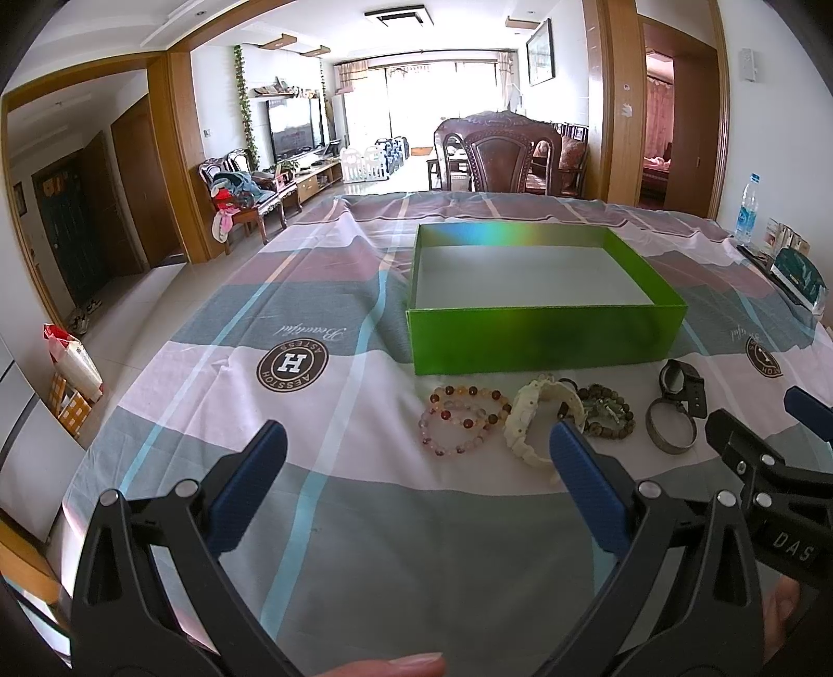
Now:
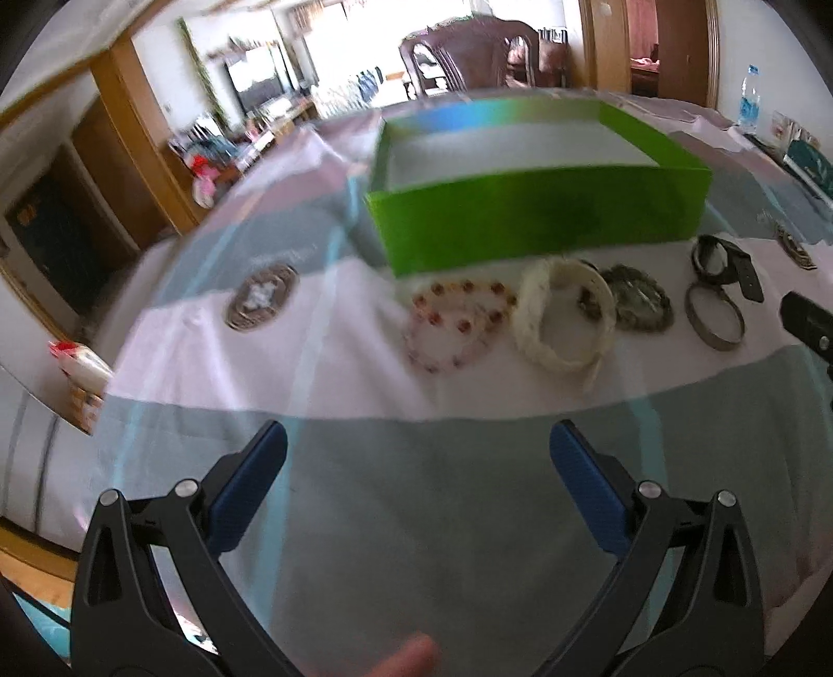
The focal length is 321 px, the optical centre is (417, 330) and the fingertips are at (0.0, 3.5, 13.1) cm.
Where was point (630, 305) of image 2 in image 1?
[599, 418]
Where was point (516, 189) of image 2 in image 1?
[522, 320]
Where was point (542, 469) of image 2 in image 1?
[518, 533]
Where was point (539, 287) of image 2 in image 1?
[529, 403]
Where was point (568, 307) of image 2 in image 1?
[550, 416]
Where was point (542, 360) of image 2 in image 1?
[524, 456]
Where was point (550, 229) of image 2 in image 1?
[545, 352]
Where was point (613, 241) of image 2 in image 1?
[594, 363]
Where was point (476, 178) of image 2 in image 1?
[492, 308]
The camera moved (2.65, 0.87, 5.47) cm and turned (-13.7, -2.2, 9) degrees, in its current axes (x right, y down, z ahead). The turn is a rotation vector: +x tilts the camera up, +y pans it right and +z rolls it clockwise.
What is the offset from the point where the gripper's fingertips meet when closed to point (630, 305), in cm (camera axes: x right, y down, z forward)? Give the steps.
In image 1: (599, 418)
Lens distortion: large, but it has little effect on this depth
With the camera's turn undone = (599, 418) rotated by (13.7, 2.2, -9) degrees = (616, 310)
Shift in x = 616 - 630 = -14 px
Pixels from centre = 616 - 417 = 199 px
Depth = (focal length * move right - pixels from centre * move ahead) / shift = (321 * 2.65 - 199 * 5.47) / (-14) = (850.65 - 1088.53) / (-14) = -237.88 / (-14) = 17.0 cm
Right of the camera ~ 13.5 cm
Down from the camera ~ -1.6 cm
From the fingertips = (right, down, depth) - fingertips = (13.5, -1.6, 17.0) - (0.0, 3.5, 13.1) = (13.5, -5.1, 3.9) cm
Between the fingers? no
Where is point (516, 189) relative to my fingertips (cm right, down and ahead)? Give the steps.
In image 1: (522, 320)
Lens distortion: too large to triangulate
Depth by eye ~ 17.9 cm
Right of the camera ~ 6.1 cm
Down from the camera ~ -8.8 cm
From the fingertips = (right, down, depth) - fingertips = (6.1, -8.8, 17.9) - (0.0, 3.5, 13.1) = (6.1, -12.3, 4.8) cm
Between the fingers? no
